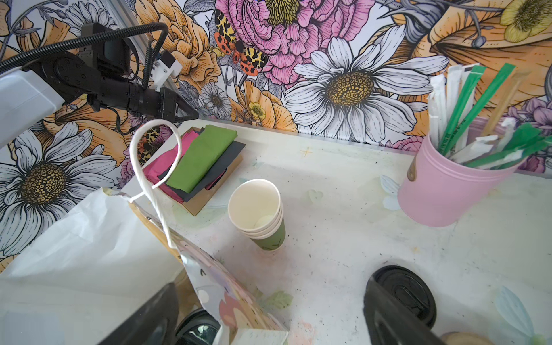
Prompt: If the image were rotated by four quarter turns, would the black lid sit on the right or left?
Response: right

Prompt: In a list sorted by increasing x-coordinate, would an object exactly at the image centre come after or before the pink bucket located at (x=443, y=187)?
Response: before

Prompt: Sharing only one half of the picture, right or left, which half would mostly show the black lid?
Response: right

